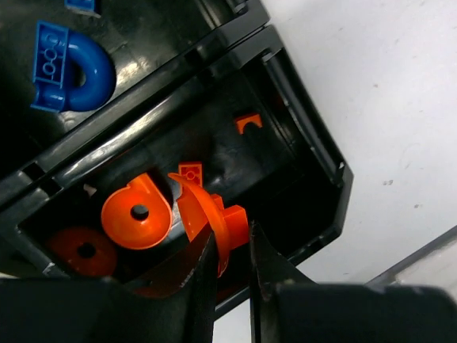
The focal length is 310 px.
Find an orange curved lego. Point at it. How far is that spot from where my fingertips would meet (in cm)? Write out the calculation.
Where the fingertips would meet: pixel (234, 225), depth: about 14.9 cm
Orange curved lego: pixel (135, 211), depth: about 22.4 cm
Ahead = object depth - fingertip depth = 22.4 - 14.9 = 7.5 cm
Right of the fingertips: about -7.5 cm
Down from the fingertips: about 0.0 cm
Straight-line distance = sqrt(ahead^2 + right^2 + down^2) = sqrt(7.5^2 + (-7.5)^2 + 0.0^2) = 10.6 cm
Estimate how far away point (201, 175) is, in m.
0.220
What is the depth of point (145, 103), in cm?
14.0
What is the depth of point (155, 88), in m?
0.138
